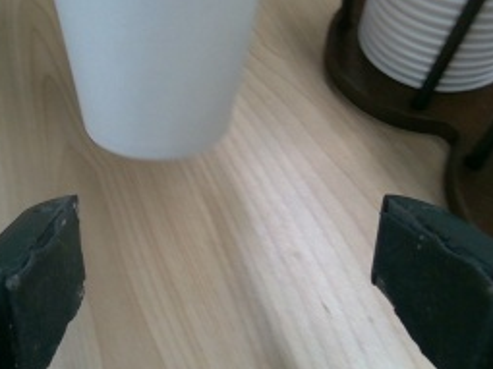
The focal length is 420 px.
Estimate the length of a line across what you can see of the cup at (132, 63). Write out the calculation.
True size ~ 5.2 cm
Opposite edges: (70, 63), (242, 63)
Size in pixels = 242 - 70 = 172 px
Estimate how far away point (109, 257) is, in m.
0.191
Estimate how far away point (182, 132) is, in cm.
13.3
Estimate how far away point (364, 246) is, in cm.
18.1
